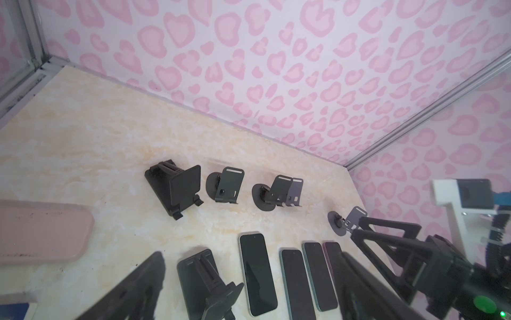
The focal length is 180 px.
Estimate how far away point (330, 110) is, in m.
0.677
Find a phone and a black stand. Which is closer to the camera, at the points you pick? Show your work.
Phone: at (261, 296), depth ≈ 38.2 cm
Black stand: at (174, 183), depth ≈ 33.1 cm
Comparison: 33.1 < 38.2
Answer: black stand
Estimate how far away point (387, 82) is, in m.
0.611
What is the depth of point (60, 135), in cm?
35.9
